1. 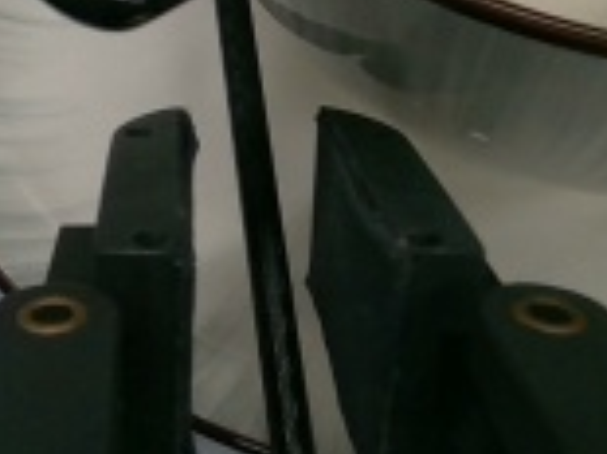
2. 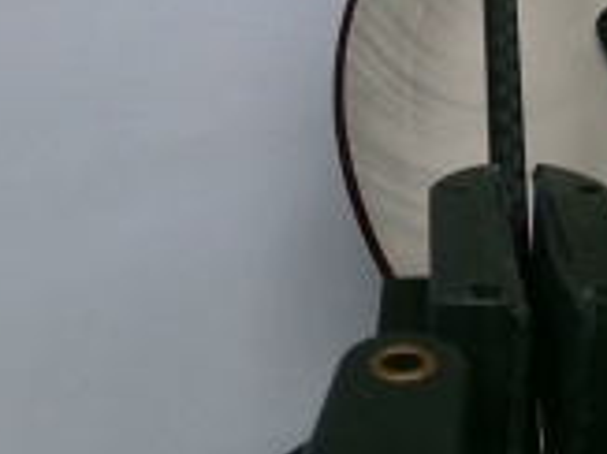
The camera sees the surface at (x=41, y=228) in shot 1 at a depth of 0.124 meters.
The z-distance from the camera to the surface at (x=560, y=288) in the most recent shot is 0.080 meters.
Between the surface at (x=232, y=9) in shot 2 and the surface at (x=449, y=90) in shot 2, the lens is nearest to the surface at (x=449, y=90) in shot 2.
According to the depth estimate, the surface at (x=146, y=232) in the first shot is 0.078 meters from the camera.
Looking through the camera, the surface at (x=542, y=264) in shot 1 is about 0.138 meters away.
